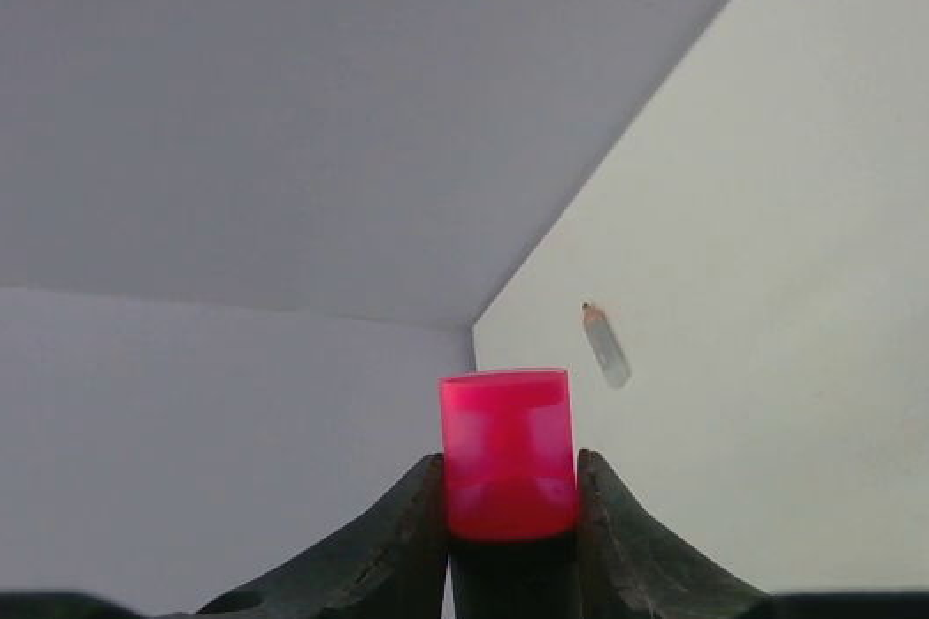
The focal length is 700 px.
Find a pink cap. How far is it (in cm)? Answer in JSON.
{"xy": [506, 420], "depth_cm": 13.7}
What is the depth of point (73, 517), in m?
0.663
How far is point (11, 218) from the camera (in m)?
0.638
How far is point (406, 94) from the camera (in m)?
0.578
